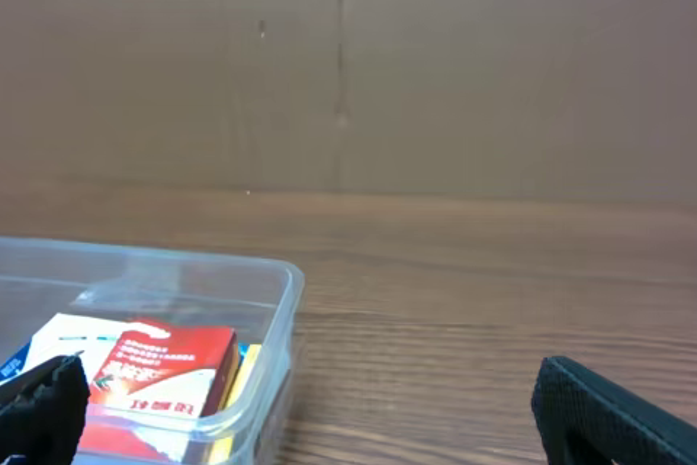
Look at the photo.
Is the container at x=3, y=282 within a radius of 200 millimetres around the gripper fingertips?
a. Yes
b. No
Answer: b
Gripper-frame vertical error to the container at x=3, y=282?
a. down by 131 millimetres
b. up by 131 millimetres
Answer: a
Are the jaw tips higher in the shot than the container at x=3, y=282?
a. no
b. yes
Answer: a
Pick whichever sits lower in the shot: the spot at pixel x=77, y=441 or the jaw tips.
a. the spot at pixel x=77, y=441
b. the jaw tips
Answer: a
